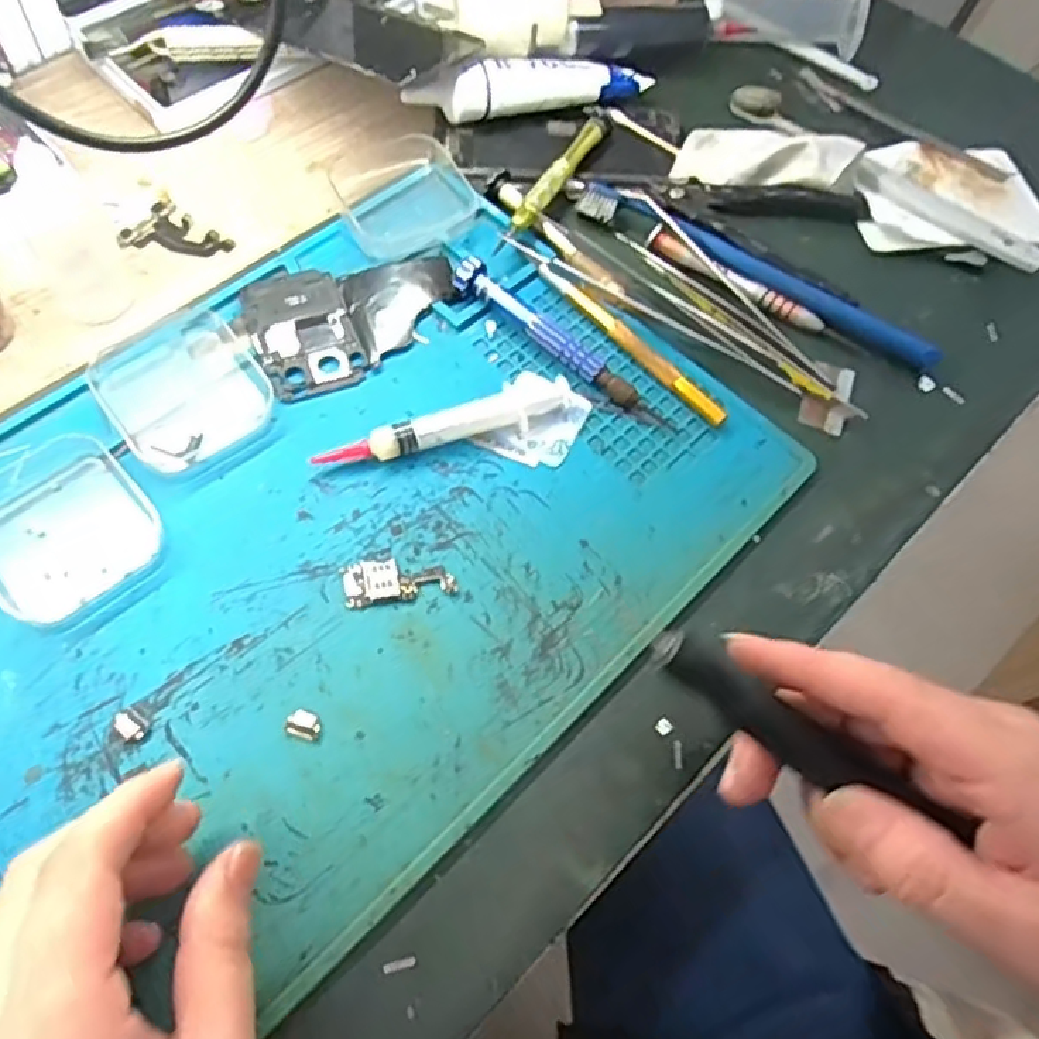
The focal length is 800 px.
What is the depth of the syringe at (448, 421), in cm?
34.3
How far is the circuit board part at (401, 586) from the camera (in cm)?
31.5
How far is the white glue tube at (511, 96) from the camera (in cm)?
43.8
